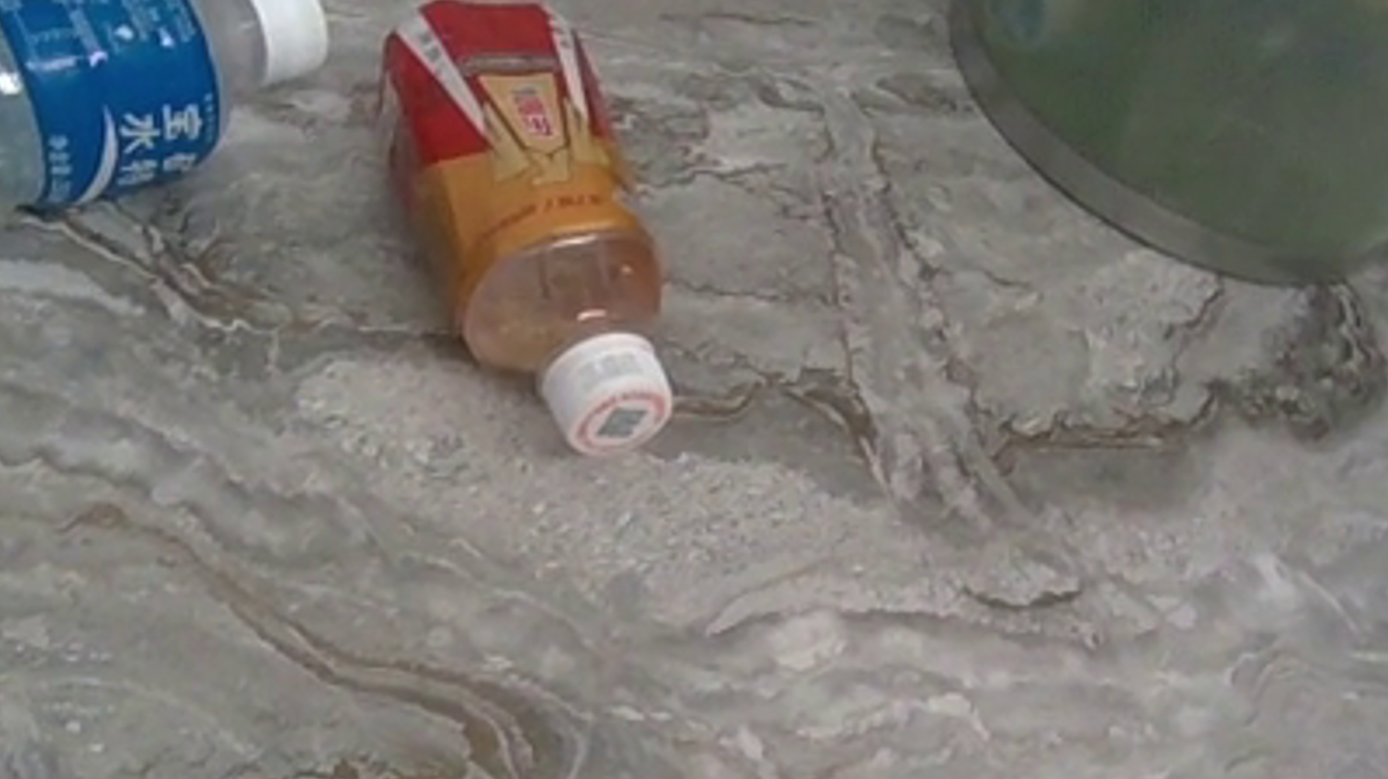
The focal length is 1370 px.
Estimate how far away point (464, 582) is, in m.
0.341
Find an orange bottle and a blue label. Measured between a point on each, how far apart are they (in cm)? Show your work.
Orange bottle: pixel (509, 172), depth ≈ 34.7 cm
Blue label: pixel (92, 8), depth ≈ 32.4 cm
Difference in the image plane ≈ 10.1 cm
Depth difference = 34.7 - 32.4 = 2.3 cm
Total distance = sqrt(difference in the image plane^2 + depth difference^2) = sqrt(10.1^2 + 2.3^2) = 10.4 cm
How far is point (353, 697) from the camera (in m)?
0.314
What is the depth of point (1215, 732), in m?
0.396
